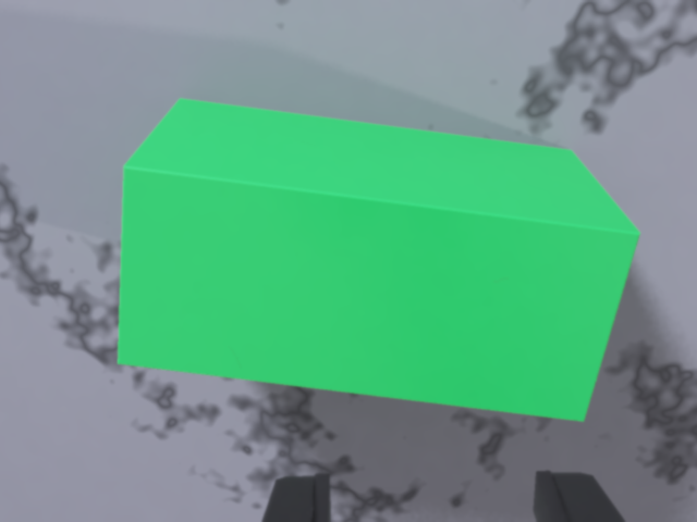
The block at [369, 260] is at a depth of 16 centimeters.
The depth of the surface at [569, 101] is 21 centimeters.
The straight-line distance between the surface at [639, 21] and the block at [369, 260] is 9 centimeters.
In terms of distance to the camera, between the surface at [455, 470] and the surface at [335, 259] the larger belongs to the surface at [455, 470].
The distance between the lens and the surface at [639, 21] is 20 centimeters.
